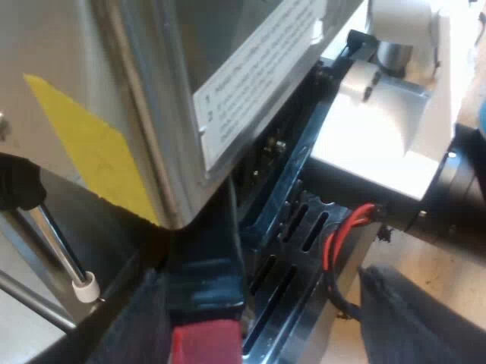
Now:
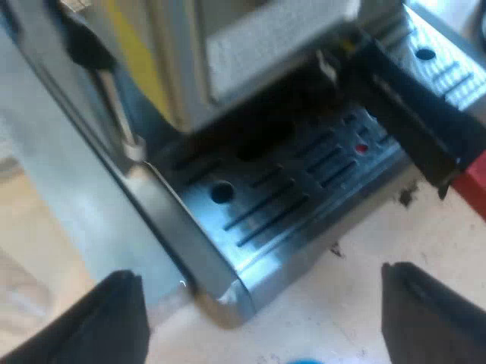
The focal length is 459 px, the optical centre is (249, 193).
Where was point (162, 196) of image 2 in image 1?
hidden
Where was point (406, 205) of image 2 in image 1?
[388, 239]
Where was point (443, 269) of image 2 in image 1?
[453, 292]
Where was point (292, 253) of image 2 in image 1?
[307, 337]
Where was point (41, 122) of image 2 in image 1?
out of view
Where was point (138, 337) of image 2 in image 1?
on the gripper
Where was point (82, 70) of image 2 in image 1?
[1, 216]
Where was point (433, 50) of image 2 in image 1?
hidden
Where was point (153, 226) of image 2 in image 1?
out of view
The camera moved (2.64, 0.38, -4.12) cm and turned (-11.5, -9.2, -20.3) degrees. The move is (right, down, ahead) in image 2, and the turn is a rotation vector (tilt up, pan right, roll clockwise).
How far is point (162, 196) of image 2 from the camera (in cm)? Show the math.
In image 1: hidden, so can't triangulate
Estimated depth ≈ 34.5 cm
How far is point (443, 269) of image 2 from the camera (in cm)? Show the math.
In image 1: (453, 292)
Lens distortion: small
With the camera's turn undone = (453, 292) rotated by (11.5, 9.2, 20.3) degrees = (503, 284)
Disparity in x = 503 − 443 = 60 px
Pixels from centre = 503 − 249 = 254 px
Depth = (focal length × move right − pixels from centre × move ahead) / disparity = (459 × 2.64 − 254 × (-4.12)) / 60 = (1211.76 − (-1046.48)) / 60 = 2258.24 / 60 = 37.6 cm
